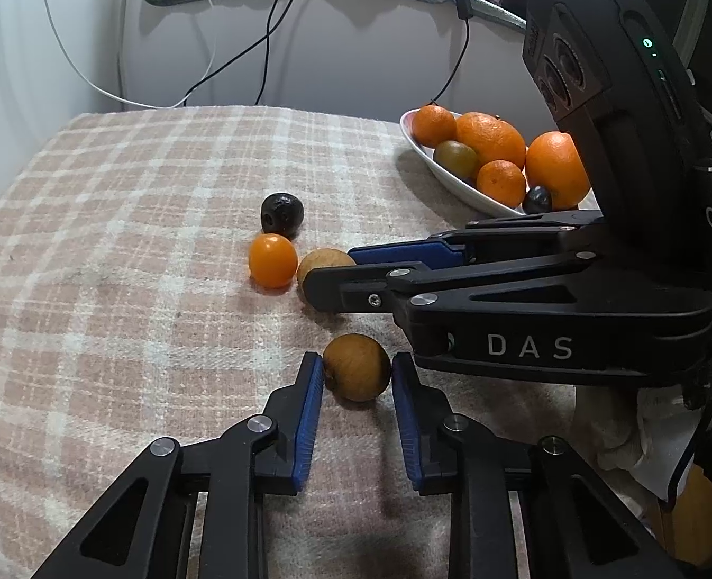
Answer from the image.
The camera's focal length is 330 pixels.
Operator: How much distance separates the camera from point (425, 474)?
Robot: 0.067m
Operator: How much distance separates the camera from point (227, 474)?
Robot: 0.059m
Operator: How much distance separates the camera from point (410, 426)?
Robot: 0.083m
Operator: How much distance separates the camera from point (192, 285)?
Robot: 0.143m
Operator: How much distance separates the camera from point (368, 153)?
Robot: 0.262m
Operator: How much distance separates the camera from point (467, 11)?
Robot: 0.300m
